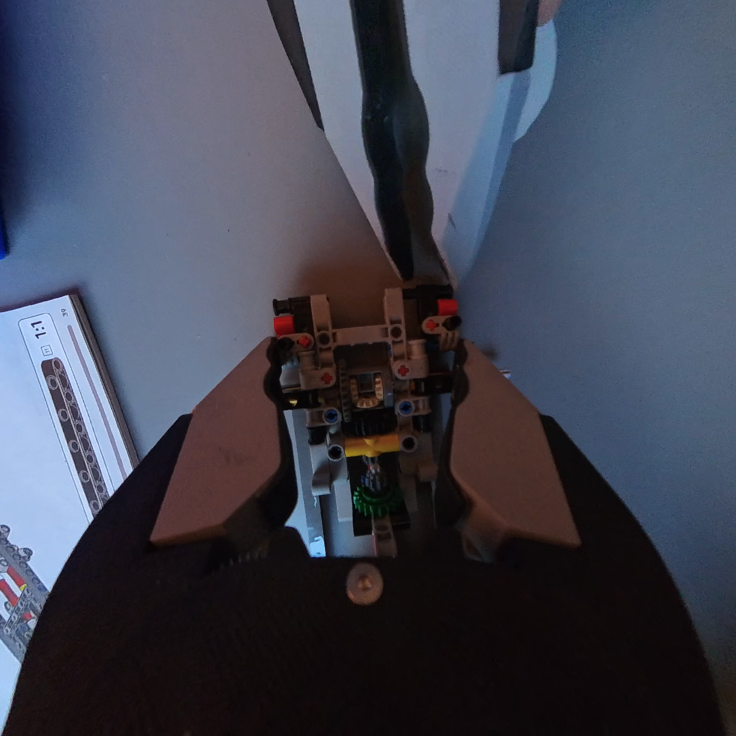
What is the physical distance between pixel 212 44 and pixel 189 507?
0.187m

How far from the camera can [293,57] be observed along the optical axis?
0.107m

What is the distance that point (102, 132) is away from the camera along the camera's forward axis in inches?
5.49

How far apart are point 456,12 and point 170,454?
12.5 centimetres

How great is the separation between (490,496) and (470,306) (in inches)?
4.18

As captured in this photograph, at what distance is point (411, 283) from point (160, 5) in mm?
160

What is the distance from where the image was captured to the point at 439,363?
5.79 inches

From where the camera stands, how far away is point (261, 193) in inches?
5.67

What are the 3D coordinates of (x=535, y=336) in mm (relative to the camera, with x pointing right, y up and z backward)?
(84, 16, -154)

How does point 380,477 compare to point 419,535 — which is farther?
point 419,535

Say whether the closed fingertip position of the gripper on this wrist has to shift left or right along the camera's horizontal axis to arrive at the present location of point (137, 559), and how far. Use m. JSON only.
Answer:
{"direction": "left", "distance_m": 0.042}

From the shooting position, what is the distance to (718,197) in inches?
5.75

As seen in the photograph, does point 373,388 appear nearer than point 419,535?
Yes

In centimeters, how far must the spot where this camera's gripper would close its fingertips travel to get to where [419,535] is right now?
10.8

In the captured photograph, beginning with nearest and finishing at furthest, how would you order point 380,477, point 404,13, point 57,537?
point 404,13
point 380,477
point 57,537

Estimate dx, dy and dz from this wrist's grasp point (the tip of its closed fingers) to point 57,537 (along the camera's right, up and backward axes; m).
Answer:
(-0.161, -0.103, -0.008)

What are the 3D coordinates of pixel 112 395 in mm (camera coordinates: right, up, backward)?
(-128, -14, -154)

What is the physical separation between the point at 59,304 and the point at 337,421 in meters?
0.143

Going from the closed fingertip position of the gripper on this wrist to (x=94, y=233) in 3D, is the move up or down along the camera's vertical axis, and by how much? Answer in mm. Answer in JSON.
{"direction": "up", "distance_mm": 48}

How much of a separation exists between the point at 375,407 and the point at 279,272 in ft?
0.260

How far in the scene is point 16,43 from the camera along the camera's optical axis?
0.134 meters

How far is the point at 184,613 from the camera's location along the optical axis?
1.82 inches

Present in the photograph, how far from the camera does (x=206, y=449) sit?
0.255 feet

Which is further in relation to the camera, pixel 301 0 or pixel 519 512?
pixel 301 0

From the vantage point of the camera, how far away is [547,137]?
0.466 ft

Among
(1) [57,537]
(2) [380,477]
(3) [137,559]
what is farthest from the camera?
(1) [57,537]

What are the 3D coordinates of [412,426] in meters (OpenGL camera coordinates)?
(0.020, -0.026, -0.138)
